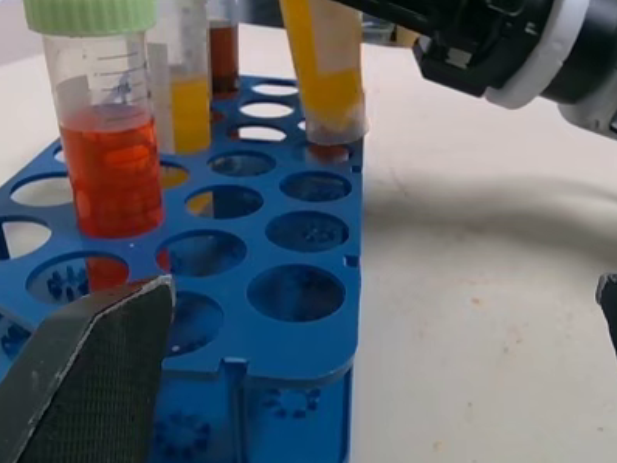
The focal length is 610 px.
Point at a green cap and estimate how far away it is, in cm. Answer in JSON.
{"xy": [76, 5], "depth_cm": 16.2}
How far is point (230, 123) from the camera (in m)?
0.297
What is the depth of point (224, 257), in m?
0.206
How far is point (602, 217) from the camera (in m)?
0.328
